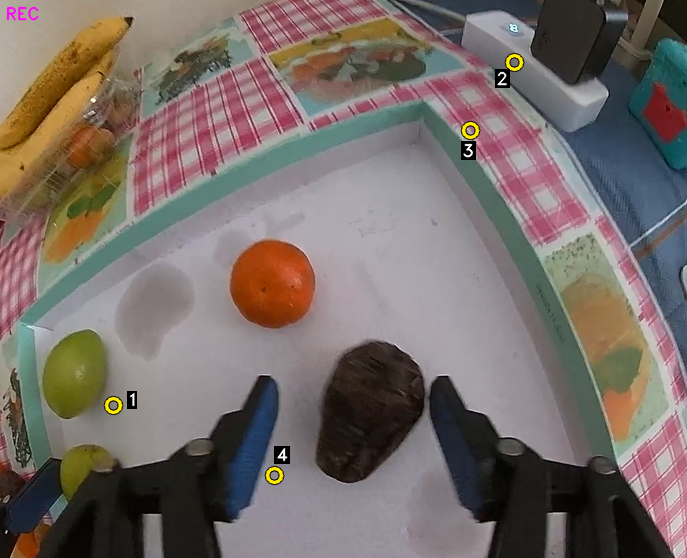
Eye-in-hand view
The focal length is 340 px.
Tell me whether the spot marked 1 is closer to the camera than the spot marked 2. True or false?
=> true
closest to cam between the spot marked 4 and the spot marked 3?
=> spot marked 4
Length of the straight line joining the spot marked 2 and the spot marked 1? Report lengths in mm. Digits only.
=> 323
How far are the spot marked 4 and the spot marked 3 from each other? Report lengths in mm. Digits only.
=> 200
